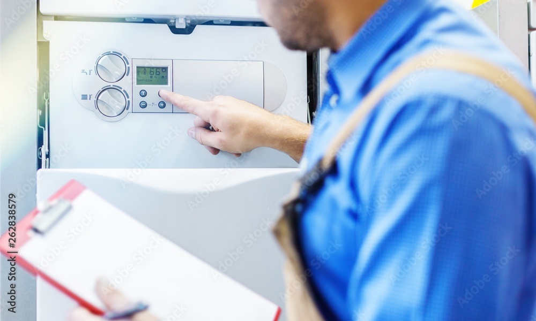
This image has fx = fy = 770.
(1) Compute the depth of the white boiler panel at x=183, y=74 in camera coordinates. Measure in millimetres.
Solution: Approximately 1184 mm.
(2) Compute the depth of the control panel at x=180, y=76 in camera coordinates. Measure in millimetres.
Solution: Approximately 1184 mm.
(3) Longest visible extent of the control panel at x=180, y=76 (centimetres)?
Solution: Maybe 32.7 cm.
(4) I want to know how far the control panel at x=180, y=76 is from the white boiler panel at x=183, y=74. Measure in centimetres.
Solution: Straight line: 0.5 cm.
